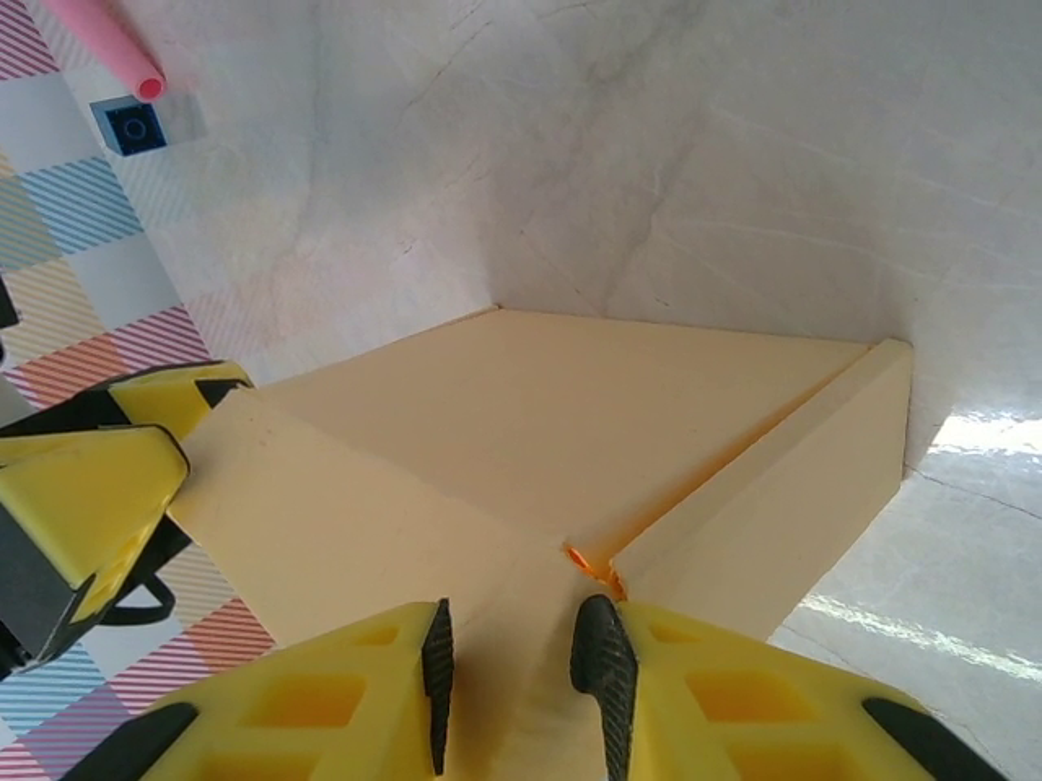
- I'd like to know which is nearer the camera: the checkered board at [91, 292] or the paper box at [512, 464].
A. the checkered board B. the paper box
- B
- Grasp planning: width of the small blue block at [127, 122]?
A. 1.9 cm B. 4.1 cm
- B
